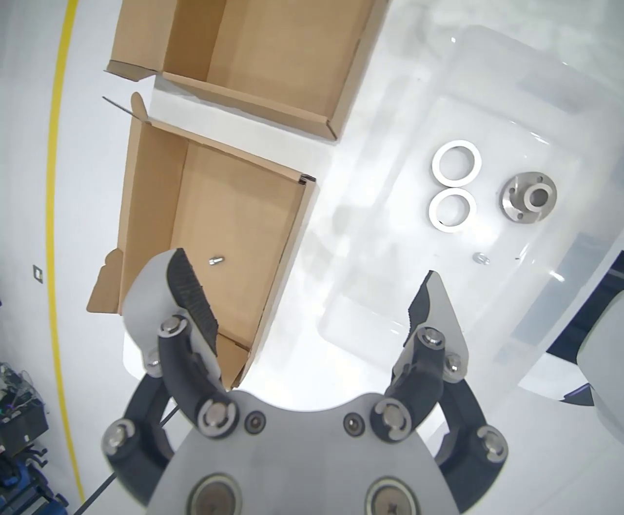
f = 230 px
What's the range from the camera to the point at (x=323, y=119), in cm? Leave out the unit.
22.0
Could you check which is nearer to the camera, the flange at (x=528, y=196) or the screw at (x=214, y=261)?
flange
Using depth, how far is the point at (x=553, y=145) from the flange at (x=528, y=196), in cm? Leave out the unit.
6.8
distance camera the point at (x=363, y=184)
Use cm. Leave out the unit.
29.1
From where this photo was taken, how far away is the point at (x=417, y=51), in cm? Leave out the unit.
24.2
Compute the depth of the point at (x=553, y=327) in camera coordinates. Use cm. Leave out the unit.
19.0
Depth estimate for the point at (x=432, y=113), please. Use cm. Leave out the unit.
25.3
